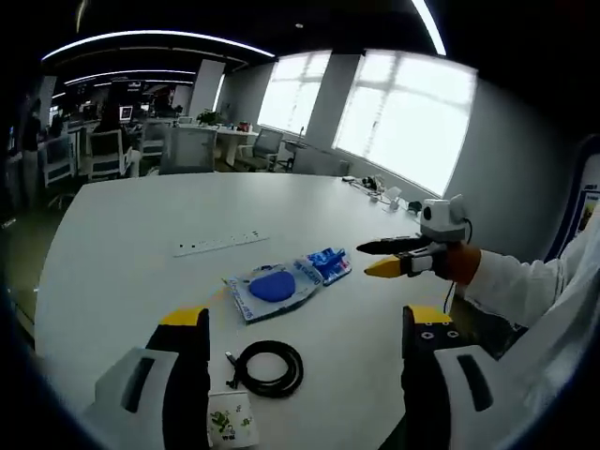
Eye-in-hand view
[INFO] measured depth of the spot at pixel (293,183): 115.2 cm.
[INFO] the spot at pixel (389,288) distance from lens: 52.9 cm.
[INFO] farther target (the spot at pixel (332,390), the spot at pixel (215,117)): The spot at pixel (215,117).
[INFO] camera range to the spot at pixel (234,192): 80.5 cm.
